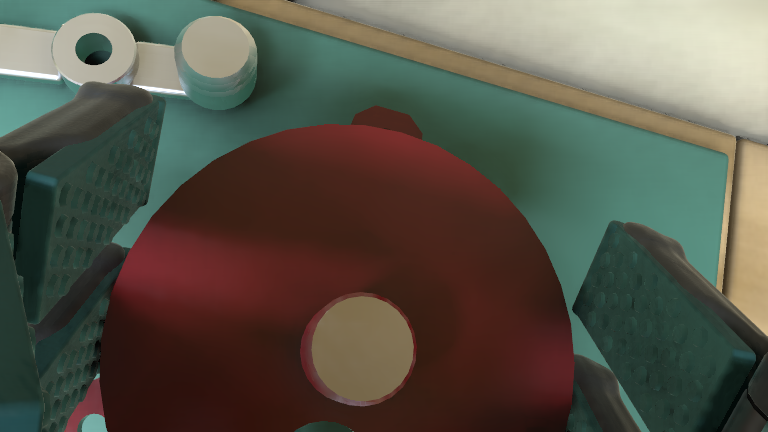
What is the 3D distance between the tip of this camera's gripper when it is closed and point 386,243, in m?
0.013

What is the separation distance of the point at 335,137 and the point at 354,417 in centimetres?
5.1

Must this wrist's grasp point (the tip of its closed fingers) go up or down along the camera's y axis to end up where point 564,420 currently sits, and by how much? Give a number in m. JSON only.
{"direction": "down", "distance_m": 0.021}

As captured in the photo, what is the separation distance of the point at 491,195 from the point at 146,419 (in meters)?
0.073

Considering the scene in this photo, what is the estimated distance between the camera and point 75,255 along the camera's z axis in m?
0.094

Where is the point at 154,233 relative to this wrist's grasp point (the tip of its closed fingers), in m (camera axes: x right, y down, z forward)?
(-0.036, -0.013, -0.004)

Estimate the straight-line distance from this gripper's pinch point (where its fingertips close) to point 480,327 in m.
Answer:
0.022

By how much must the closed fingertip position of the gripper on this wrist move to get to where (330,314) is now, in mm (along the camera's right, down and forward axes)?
(-4, -1, -15)

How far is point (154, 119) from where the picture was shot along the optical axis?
0.120 meters

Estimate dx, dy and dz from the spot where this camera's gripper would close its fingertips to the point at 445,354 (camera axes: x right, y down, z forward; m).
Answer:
(0.015, 0.009, 0.001)

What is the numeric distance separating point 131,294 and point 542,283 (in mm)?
74

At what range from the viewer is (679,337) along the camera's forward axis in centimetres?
10.5

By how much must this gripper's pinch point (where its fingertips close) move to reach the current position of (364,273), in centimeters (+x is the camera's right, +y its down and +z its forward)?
(0.1, -0.6, 0.1)

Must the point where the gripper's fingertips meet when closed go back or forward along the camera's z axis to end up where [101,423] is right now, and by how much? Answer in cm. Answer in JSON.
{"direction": "forward", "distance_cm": 4.0}

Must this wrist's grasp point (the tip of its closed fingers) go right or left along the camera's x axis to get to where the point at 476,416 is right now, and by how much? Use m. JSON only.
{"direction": "right", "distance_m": 0.021}

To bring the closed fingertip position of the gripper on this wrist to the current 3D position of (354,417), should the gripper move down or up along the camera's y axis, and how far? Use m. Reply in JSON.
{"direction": "down", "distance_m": 0.018}

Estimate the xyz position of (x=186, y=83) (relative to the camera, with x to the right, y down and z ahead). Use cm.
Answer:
(-4.9, -3.3, 17.6)

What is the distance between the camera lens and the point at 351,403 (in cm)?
11.2

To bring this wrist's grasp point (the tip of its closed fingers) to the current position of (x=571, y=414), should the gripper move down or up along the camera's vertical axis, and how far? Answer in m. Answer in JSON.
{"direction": "down", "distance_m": 0.020}

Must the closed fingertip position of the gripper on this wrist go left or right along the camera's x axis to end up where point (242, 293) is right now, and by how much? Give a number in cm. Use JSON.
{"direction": "left", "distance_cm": 2.1}
